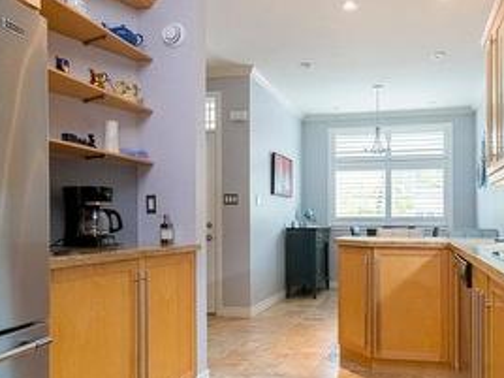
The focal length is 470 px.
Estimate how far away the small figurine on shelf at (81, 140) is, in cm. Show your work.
Edges: (60, 133), (96, 141)
Physical span ≈ 19.6 cm
Span in pixels = √((96 − 60)² + (141 − 133)²) = 37 px
Depth = focal length × physical span / span in pixels = 470 × 19.6 / 37 = 249.0 cm
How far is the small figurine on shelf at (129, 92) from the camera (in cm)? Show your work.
Edges: (112, 85), (142, 95)
Physical span ≈ 18.9 cm
Span in pixels = √((142 − 112)² + (95 − 85)²) = 32 px
Depth = focal length × physical span / span in pixels = 470 × 18.9 / 32 = 277.6 cm
